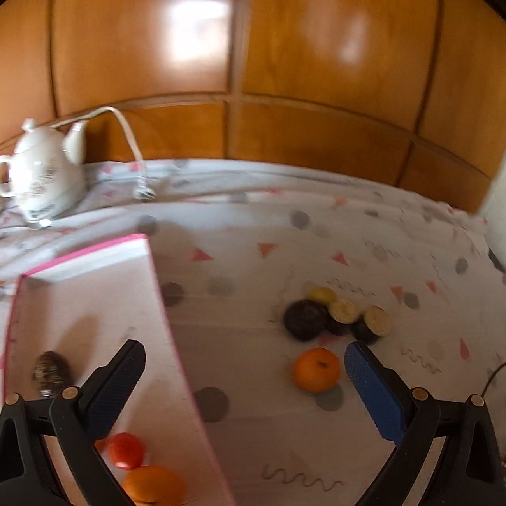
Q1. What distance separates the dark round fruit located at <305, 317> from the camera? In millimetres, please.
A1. about 216 millimetres

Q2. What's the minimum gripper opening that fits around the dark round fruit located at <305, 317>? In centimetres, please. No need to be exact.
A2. about 4 centimetres

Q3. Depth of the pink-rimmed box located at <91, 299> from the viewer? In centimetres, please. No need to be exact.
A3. about 22 centimetres

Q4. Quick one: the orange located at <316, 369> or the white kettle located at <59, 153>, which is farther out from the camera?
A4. the white kettle

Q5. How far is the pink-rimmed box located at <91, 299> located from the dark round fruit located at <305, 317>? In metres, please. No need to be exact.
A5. about 0.22 metres

